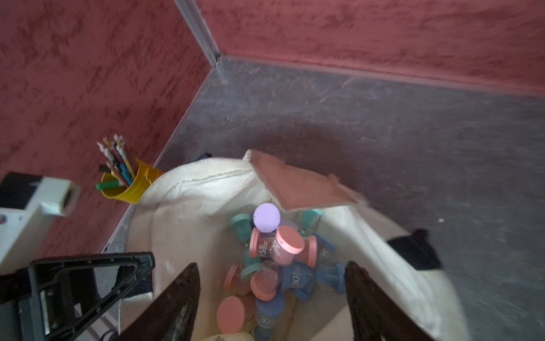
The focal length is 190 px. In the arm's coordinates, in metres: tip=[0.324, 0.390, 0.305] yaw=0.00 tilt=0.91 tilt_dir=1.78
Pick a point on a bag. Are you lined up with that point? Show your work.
Bag: at (186, 209)
Spot straight below the gripper: (309, 264)
Offset right in the image ≈ -0.160 m
Offset up in the image ≈ 0.068 m
Image right, in the arm's axes = (cos(yaw), sin(yaw)) = (cos(0.00), sin(0.00)) = (1.000, 0.000)
Image up, in the arm's axes = (-sin(yaw), cos(yaw)) = (0.000, 1.000)
Move = offset right × image right + offset up × image up = -0.160 × (1.000, 0.000) + 0.068 × (0.000, 1.000) = (-0.160, 0.068) m
Target = tip + move = (0.324, 0.390) + (-0.160, 0.068) = (0.164, 0.458) m
Length of the move = √((-0.160)² + 0.068²) = 0.174 m
Lined up (within 0.02 m)? 0.174 ≥ 0.02, so no
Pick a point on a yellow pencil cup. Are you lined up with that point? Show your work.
Yellow pencil cup: at (129, 194)
Spot straight below the gripper: (309, 264)
Offset right in the image ≈ -0.349 m
Offset up in the image ≈ 0.118 m
Image right, in the arm's axes = (cos(yaw), sin(yaw)) = (cos(0.00), sin(0.00)) = (1.000, 0.000)
Image up, in the arm's axes = (-sin(yaw), cos(yaw)) = (0.000, 1.000)
Move = offset right × image right + offset up × image up = -0.349 × (1.000, 0.000) + 0.118 × (0.000, 1.000) = (-0.349, 0.118) m
Target = tip + move = (0.324, 0.390) + (-0.349, 0.118) = (-0.025, 0.508) m
Length of the move = √((-0.349)² + 0.118²) = 0.368 m
Lined up (within 0.02 m)? 0.368 ≥ 0.02, so no
